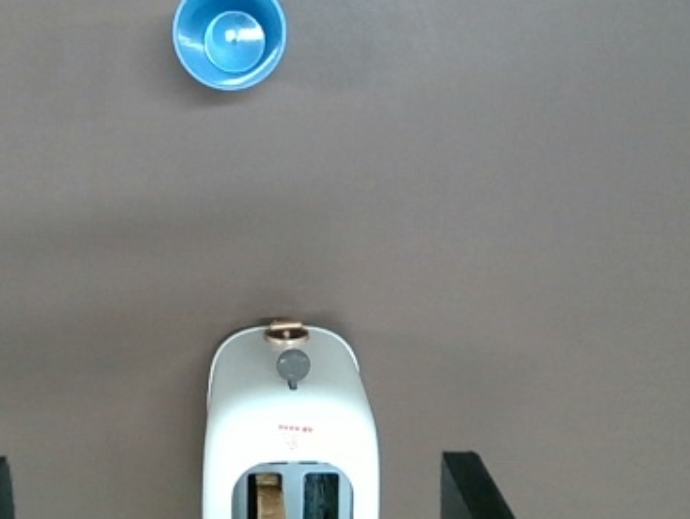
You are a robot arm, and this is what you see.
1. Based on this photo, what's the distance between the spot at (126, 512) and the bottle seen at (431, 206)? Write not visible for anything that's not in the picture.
not visible
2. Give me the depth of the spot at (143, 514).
71.0 centimetres
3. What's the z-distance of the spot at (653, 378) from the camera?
72.9 centimetres
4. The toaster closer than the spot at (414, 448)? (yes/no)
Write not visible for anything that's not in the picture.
yes
